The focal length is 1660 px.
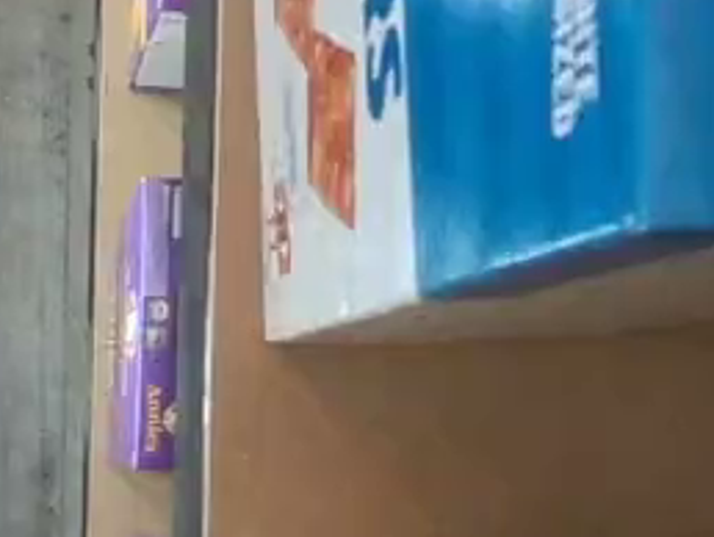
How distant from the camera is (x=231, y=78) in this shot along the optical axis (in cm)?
34.0

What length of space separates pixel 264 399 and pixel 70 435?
72.3cm

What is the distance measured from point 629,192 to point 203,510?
0.220 m

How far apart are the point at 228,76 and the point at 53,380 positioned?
2.365 feet

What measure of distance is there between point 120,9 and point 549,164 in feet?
2.847

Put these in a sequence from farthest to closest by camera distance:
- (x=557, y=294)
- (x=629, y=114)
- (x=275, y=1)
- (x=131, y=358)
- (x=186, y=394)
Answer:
(x=131, y=358) → (x=186, y=394) → (x=275, y=1) → (x=557, y=294) → (x=629, y=114)

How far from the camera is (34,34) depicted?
1054 millimetres

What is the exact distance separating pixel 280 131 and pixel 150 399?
0.487m

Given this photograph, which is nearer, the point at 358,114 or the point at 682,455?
the point at 358,114

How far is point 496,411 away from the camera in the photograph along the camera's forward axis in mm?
341

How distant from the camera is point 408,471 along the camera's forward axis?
336 millimetres

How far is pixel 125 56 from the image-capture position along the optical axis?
99.2cm

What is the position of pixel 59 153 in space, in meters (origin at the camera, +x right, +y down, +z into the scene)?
(-0.186, -0.072, 1.049)

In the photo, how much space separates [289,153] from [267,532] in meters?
0.081

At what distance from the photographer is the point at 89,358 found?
104.0 cm

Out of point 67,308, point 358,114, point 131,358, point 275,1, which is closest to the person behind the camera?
point 358,114

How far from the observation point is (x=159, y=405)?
77.5 cm

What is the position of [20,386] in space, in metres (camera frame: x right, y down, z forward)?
(-0.206, 0.072, 1.031)

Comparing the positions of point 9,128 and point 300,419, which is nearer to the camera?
point 300,419

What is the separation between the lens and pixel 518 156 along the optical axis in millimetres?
163

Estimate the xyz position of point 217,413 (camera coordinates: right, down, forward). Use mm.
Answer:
(-28, 29, 330)

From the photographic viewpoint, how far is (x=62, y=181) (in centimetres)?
104.8

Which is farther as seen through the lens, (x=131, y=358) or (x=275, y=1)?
(x=131, y=358)
